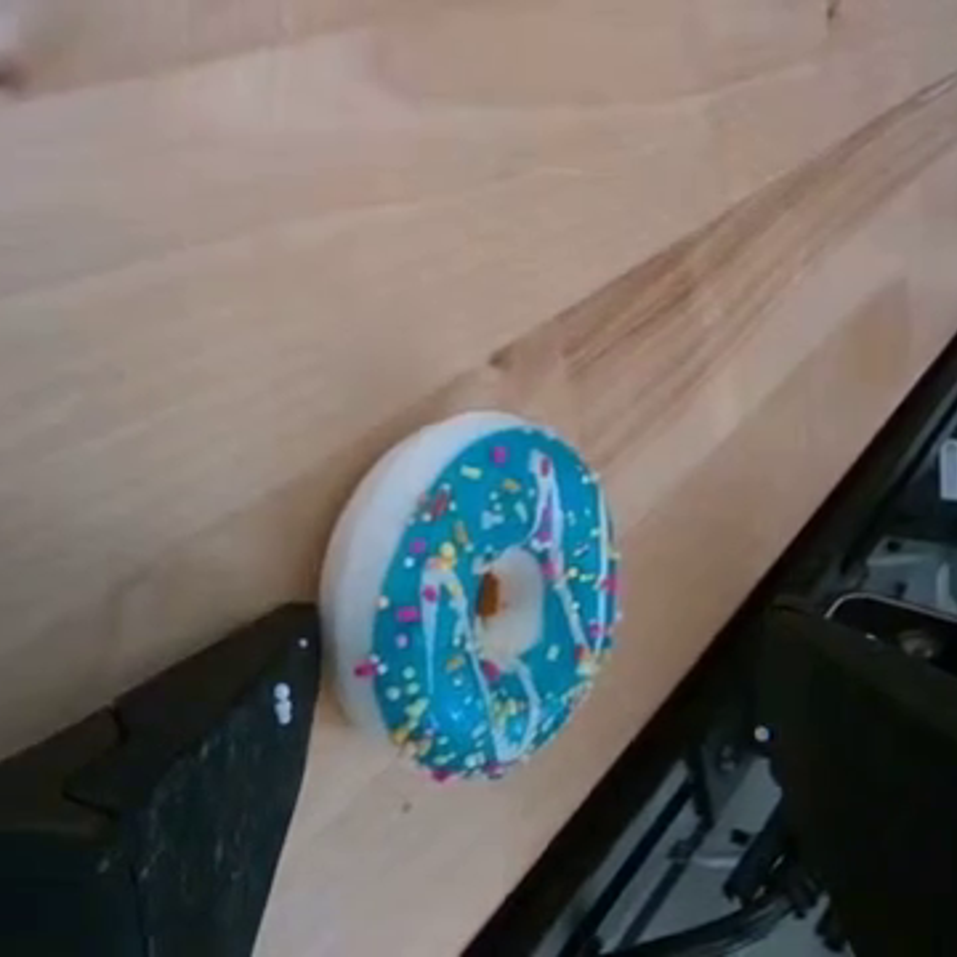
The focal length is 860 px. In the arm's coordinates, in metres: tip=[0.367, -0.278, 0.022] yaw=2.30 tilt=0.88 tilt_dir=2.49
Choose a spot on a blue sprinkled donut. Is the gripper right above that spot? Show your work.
Blue sprinkled donut: pixel (469, 607)
Where the gripper would land: (506, 637)
Offset right in the image ≈ -0.009 m
Offset up in the image ≈ 0.007 m
Image right, in the arm's axes = (cos(yaw), sin(yaw)) = (cos(2.30), sin(2.30)) = (-0.666, 0.746)
Image up, in the arm's axes = (-sin(yaw), cos(yaw)) = (-0.746, -0.666)
Move = offset right × image right + offset up × image up = -0.009 × (-0.666, 0.746) + 0.007 × (-0.746, -0.666) = (0.001, -0.011) m
Target = tip + move = (0.367, -0.278) + (0.001, -0.011) = (0.368, -0.289) m
Distance to move = √(0.001² + (-0.011)²) = 0.011 m
Lined up (within 0.02 m)? 0.011 < 0.02, so yes
